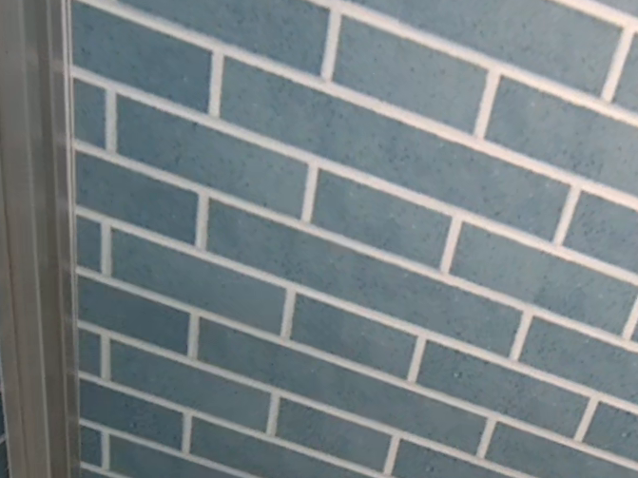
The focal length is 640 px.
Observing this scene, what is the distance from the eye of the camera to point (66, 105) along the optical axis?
1.554ft

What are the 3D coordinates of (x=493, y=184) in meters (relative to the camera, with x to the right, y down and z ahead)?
(0.103, -0.031, 0.380)

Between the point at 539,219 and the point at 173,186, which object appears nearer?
the point at 539,219

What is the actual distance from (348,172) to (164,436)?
0.26 m

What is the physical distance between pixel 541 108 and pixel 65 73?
0.930 ft

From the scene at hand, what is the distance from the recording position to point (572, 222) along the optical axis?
366 mm

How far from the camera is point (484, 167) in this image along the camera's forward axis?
14.95 inches

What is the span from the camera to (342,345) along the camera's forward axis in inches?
18.05

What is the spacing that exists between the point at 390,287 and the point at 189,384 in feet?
0.58

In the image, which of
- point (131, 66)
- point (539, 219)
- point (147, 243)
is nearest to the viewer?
point (539, 219)

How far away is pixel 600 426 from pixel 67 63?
393 mm

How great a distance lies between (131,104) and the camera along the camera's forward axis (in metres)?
0.46

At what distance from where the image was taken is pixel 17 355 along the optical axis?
522 mm

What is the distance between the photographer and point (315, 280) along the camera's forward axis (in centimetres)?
45.1

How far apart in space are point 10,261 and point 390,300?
0.782 feet

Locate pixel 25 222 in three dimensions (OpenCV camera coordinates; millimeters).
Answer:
(-168, -4, 483)

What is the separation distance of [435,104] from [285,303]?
0.549 ft

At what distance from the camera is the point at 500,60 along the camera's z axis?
1.175 ft

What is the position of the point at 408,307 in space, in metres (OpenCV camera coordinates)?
(0.059, 0.043, 0.429)

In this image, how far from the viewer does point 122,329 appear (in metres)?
0.52

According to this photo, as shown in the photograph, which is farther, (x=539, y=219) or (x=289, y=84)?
(x=289, y=84)

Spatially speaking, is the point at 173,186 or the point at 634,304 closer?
the point at 634,304

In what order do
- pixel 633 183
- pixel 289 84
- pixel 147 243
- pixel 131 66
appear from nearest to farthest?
pixel 633 183
pixel 289 84
pixel 131 66
pixel 147 243
